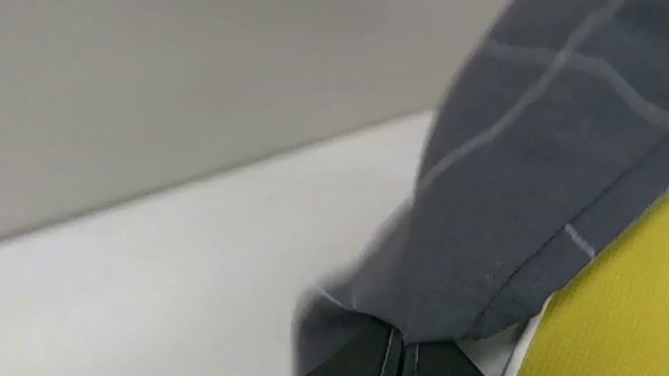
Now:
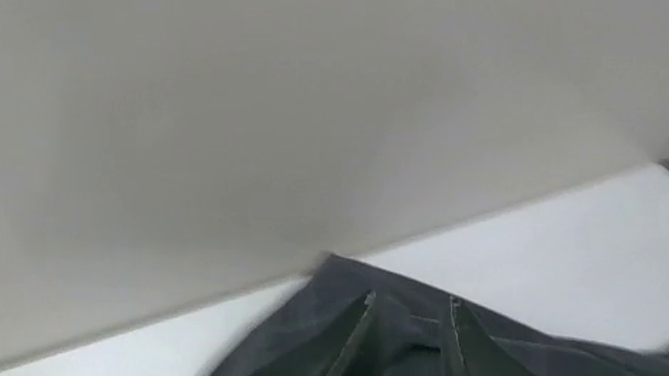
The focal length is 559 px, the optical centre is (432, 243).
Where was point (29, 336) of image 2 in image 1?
out of view
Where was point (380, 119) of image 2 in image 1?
[270, 30]
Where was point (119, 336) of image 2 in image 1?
[22, 252]
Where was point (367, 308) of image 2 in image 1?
on the gripper
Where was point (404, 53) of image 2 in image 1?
out of view
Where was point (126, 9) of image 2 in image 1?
out of view
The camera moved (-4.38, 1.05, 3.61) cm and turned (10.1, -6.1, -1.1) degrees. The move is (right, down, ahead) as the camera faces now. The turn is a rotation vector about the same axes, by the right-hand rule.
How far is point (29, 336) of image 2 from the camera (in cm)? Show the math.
In image 1: out of view, so can't triangulate
Estimated depth ≈ 54.1 cm
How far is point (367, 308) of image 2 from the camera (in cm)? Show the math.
In image 1: it moves with the camera, so can't triangulate
Estimated depth ≈ 13.0 cm
